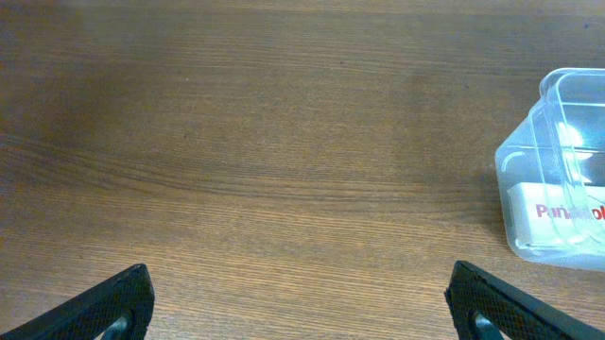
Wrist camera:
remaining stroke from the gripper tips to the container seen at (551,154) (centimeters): 13.3
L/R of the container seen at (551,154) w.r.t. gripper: right
